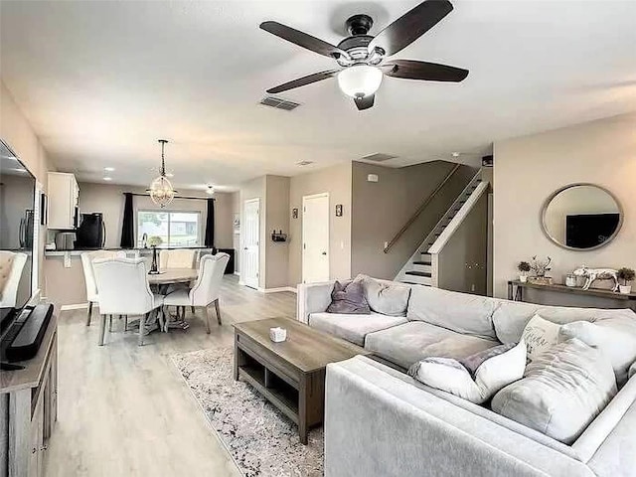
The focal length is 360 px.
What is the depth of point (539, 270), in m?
4.22
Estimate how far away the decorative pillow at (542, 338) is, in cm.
217.6
